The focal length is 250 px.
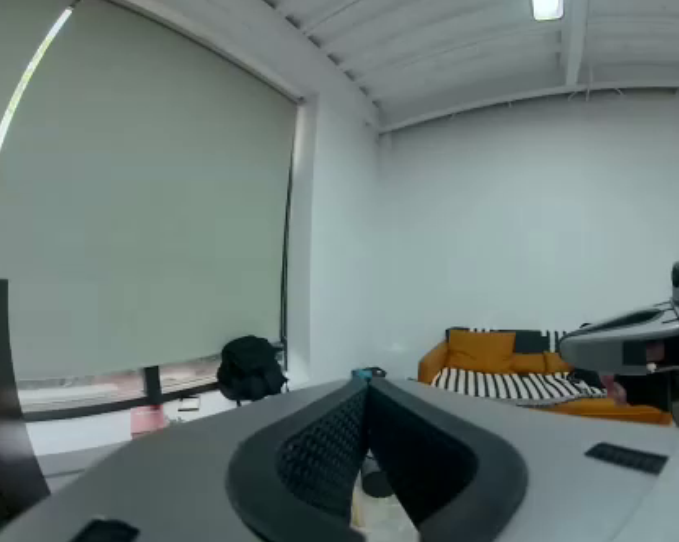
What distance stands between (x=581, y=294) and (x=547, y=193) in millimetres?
866

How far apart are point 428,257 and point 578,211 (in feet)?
4.427

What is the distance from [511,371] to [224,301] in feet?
6.457

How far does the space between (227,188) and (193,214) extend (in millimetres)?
276

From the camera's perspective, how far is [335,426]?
0.081m

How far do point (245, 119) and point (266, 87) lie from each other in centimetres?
38.4

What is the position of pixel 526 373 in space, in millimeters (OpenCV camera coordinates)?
(1300, 738, 1386)

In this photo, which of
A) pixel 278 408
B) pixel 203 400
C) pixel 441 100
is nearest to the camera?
pixel 278 408

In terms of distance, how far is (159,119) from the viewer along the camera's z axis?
1.033m

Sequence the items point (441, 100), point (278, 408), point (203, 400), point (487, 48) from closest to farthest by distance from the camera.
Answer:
point (278, 408) → point (203, 400) → point (487, 48) → point (441, 100)

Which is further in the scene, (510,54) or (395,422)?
(510,54)

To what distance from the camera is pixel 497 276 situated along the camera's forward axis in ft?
5.901

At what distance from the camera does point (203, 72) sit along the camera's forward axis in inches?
46.28

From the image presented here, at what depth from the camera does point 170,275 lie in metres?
1.152

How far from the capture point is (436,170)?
2.131m

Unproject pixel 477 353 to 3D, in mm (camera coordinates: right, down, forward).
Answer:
(1024, 632, 1634)

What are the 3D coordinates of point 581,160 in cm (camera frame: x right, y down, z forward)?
(196.8, -90.8, 136.2)

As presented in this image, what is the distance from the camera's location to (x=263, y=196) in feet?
5.304

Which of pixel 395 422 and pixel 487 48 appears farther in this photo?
pixel 487 48

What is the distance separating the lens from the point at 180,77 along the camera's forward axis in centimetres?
107.5

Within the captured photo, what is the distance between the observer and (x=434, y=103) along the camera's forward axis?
199.5 cm

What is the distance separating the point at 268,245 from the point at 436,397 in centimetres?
167.4
